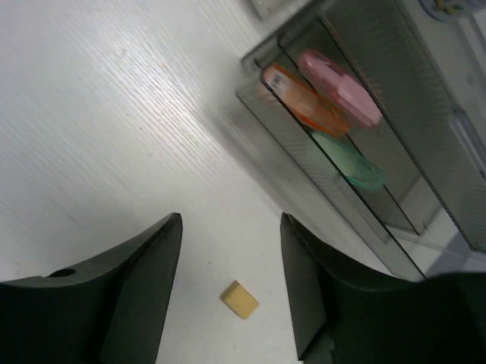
Q: The pink highlighter at (340, 86) never gets reached by a sideways scan starting at the image centre if the scan goes which way, left or right?
1) left
2) right
A: 1) left
Q: In top-left-origin pixel coordinates, would checking whether the y of the green highlighter at (350, 169) exceeds the y of the pink highlighter at (340, 86) return true?
1) yes
2) no
A: 1) yes
Q: With x increasing rightward, is the step dx from the pink highlighter at (340, 86) to the image centre positive?
1) no
2) yes
A: 1) no
Q: If you rotated this photo by 180 degrees, would the green highlighter at (350, 169) be the lower of the two, compared with the pink highlighter at (340, 86)?
1) no
2) yes
A: 1) no
